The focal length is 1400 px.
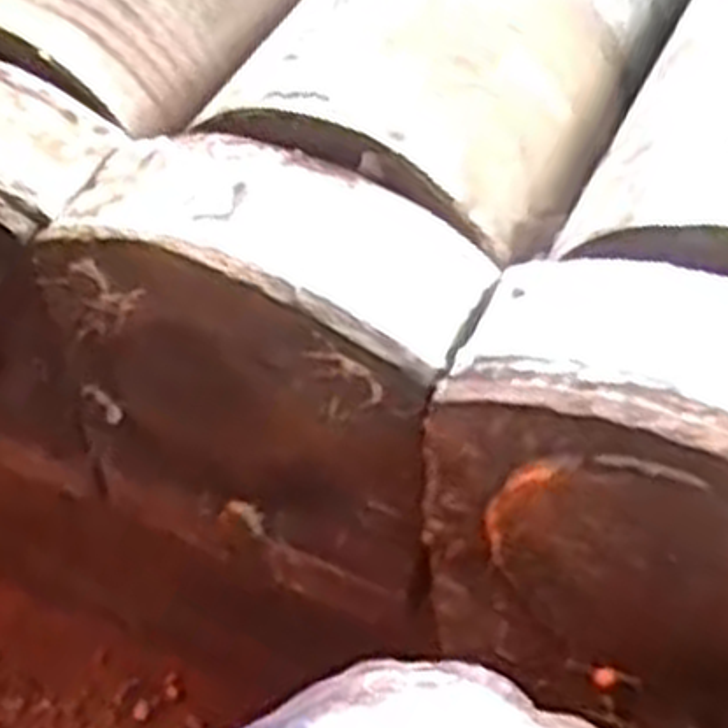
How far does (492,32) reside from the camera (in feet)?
1.80

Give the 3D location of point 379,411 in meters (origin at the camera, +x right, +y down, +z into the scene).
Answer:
(0.005, 0.016, 0.473)

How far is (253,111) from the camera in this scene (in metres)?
0.52

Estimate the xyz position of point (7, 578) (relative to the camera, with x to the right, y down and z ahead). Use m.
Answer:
(-0.237, 0.142, 0.929)

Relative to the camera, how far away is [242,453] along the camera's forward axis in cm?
53.5

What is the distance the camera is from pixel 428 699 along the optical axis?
1.169 feet

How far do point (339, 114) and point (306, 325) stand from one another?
0.314 feet

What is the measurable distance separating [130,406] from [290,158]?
0.12 metres

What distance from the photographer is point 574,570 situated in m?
0.47

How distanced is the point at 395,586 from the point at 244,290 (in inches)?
6.05

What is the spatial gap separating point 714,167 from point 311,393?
0.522 feet

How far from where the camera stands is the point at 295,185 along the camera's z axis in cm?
49.6

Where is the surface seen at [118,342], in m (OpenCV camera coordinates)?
(-0.090, -0.008, 0.511)

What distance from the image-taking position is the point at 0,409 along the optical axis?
0.59 meters

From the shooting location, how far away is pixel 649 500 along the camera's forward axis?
1.401 ft

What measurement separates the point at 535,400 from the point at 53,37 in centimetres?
26.5

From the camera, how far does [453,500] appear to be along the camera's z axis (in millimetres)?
477

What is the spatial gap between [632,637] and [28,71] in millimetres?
314
